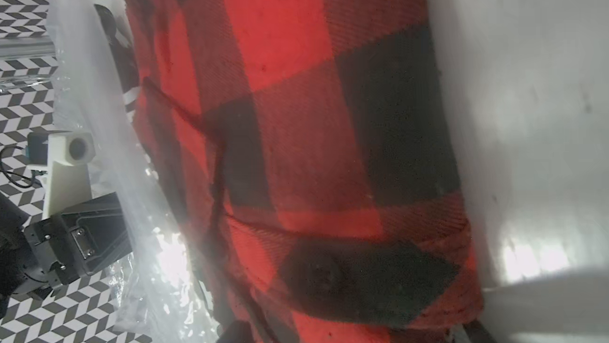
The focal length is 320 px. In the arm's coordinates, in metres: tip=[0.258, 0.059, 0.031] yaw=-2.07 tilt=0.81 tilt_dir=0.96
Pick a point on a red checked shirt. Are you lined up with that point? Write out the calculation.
Red checked shirt: pixel (291, 125)
Going straight down, the gripper lands at: (329, 327)
Gap right in the image: about -0.021 m
Gap up in the image: about 0.053 m
Image right, in the arm's axes = (cos(yaw), sin(yaw)) = (cos(-2.07), sin(-2.07)) = (-0.479, -0.878)
Image up, in the arm's axes = (-sin(yaw), cos(yaw)) = (0.878, -0.479)
Move = gap right * image right + gap up * image up = -0.021 * (-0.479, -0.878) + 0.053 * (0.878, -0.479) = (0.057, -0.007) m
Target = tip + move = (0.258, 0.059) + (0.057, -0.007) = (0.315, 0.052) m
Length of the move = sqrt(0.057^2 + (-0.007)^2) = 0.057 m
Lined up (within 0.02 m)? 0.057 >= 0.02, so no
